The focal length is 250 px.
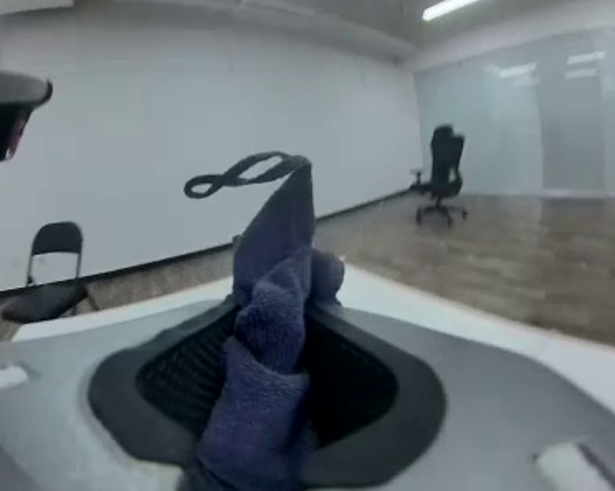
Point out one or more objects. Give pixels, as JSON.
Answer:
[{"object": "cloth", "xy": [270, 328]}]

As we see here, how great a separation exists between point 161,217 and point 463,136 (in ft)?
11.009

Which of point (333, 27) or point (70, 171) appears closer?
point (70, 171)

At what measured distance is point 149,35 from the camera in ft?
5.171

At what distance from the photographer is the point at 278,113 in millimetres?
2693

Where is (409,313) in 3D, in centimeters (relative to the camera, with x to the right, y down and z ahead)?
(14.3, 9.8, 35.4)

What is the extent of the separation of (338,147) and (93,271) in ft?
11.003

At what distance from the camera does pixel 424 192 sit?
2.838 metres

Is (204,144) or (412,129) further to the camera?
(412,129)

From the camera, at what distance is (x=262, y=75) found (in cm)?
243.4

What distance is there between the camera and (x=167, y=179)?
214.8 cm

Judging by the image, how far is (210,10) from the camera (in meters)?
1.829

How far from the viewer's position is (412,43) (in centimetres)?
355.9

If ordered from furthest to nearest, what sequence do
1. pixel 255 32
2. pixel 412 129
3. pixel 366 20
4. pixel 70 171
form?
pixel 412 129 > pixel 366 20 > pixel 255 32 > pixel 70 171

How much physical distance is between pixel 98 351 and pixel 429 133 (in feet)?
16.590

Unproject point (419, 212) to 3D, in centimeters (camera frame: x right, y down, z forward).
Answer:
(141.5, -37.3, 307.5)

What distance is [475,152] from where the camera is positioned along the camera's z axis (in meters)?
3.590

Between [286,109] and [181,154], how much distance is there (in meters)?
1.427
